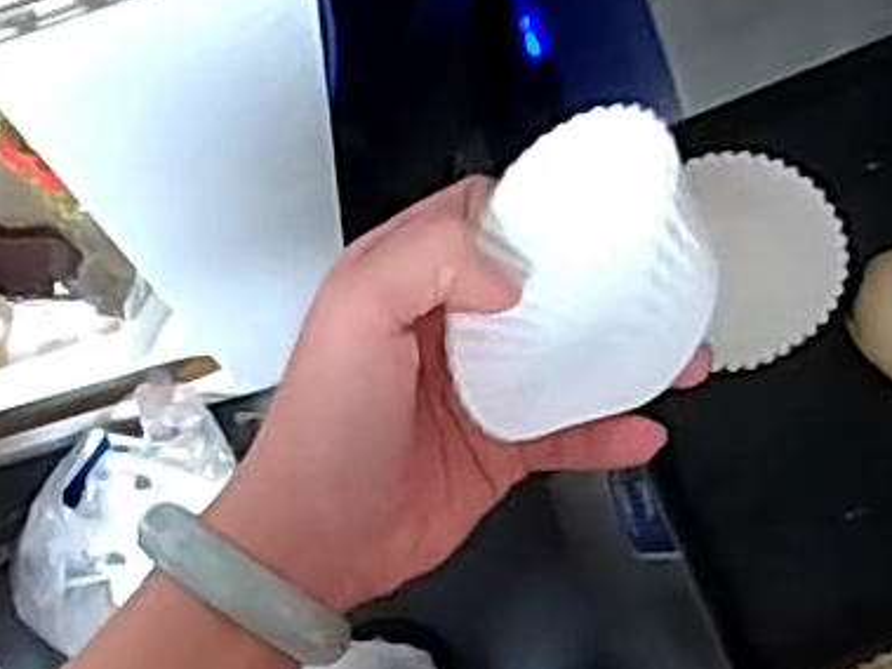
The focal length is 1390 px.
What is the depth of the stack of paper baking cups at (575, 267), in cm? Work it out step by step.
Edge pixels: (588, 111), (588, 425)
Physical span: about 7.2 cm
Span in pixels = 425 - 111 = 314 px
Distance from the camera = focal length * physical span / span in pixels = 1390 * 7.2 / 314 = 31.9 cm
